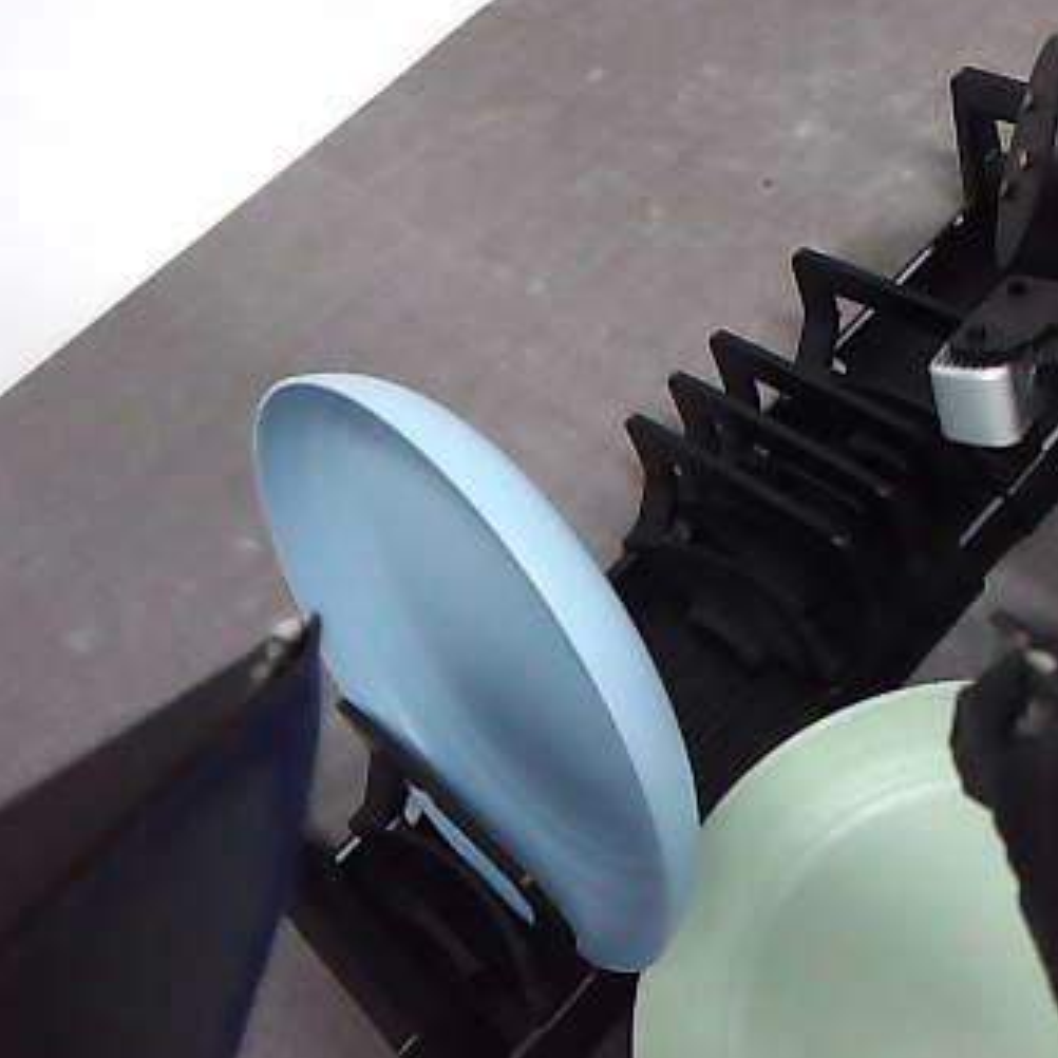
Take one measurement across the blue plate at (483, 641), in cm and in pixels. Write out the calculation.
Real span ≈ 18.9 cm
Opposite edges: (267, 401), (692, 866)
Span in the image = sqrt((692 - 267)^2 + (866 - 401)^2) = 630 px
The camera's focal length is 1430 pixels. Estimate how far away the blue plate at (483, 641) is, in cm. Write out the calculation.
Depth = focal length * real span / span in the image = 1430 * 18.9 / 630 = 42.9 cm
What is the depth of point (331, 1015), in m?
0.487
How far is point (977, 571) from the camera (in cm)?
50.9
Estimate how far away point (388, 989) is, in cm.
40.7
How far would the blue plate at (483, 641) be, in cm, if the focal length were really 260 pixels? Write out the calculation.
Depth = focal length * real span / span in the image = 260 * 18.9 / 630 = 7.8 cm
